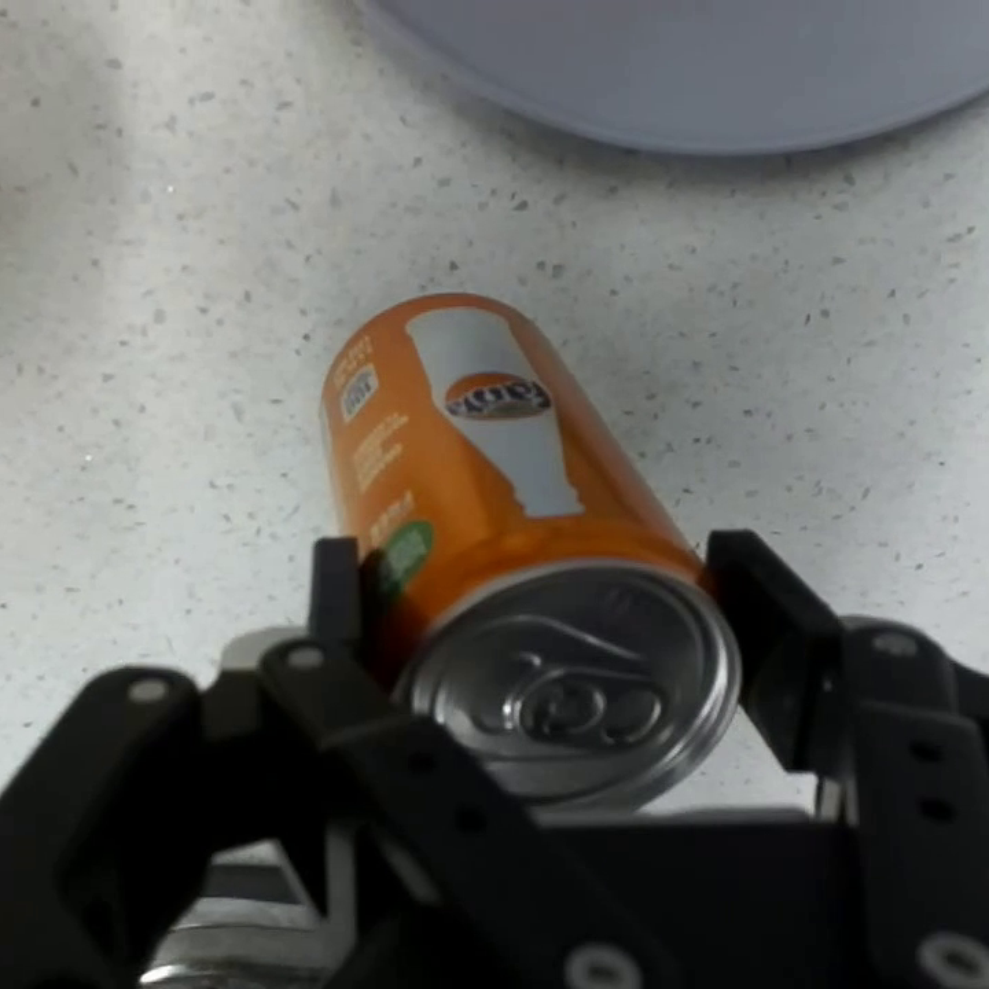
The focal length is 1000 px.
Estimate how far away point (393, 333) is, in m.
0.207
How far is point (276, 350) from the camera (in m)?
0.247
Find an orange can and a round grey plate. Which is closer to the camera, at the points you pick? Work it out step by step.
Orange can: at (554, 643), depth: about 14.7 cm
Round grey plate: at (701, 77), depth: about 22.2 cm
Comparison: 14.7 < 22.2
Answer: orange can
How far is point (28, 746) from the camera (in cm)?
29.8
